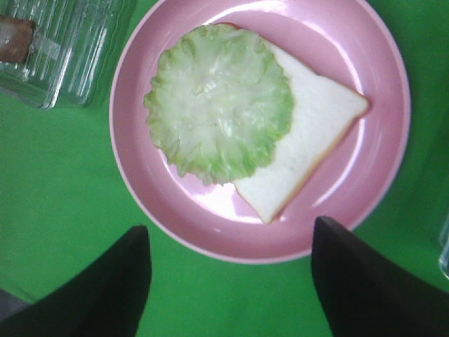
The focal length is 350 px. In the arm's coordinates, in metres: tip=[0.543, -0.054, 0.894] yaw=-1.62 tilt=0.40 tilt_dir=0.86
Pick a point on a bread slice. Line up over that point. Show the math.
Bread slice: pixel (327, 107)
Going straight down, the gripper lands at: (280, 179)
Offset right in the picture ≈ 0.030 m
Offset up in the picture ≈ 0.051 m
Picture right, in the arm's axes = (cos(yaw), sin(yaw)) = (cos(-1.62), sin(-1.62)) = (-0.049, -0.999)
Picture up, in the arm's axes = (-sin(yaw), cos(yaw)) = (0.999, -0.049)
Move = offset right × picture right + offset up × picture up = 0.030 × (-0.049, -0.999) + 0.051 × (0.999, -0.049) = (0.049, -0.032) m
Goal = tip + move = (0.543, -0.054) + (0.049, -0.032) = (0.592, -0.086) m
Distance to move = √(0.049² + (-0.032)²) = 0.059 m
Lined up already (within 0.02 m)? 0.059 ≥ 0.02, so no
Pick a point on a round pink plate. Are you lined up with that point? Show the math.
Round pink plate: pixel (339, 36)
Going straight down, the gripper lands at: (280, 179)
Offset right in the picture ≈ 0.034 m
Offset up in the picture ≈ 0.098 m
Picture right, in the arm's axes = (cos(yaw), sin(yaw)) = (cos(-1.62), sin(-1.62)) = (-0.049, -0.999)
Picture up, in the arm's axes = (-sin(yaw), cos(yaw)) = (0.999, -0.049)
Move = offset right × picture right + offset up × picture up = 0.034 × (-0.049, -0.999) + 0.098 × (0.999, -0.049) = (0.096, -0.039) m
Goal = tip + move = (0.543, -0.054) + (0.096, -0.039) = (0.639, -0.093) m
Distance to move = √(0.096² + (-0.039)²) = 0.104 m
Lined up (within 0.02 m)? 0.104 ≥ 0.02, so no
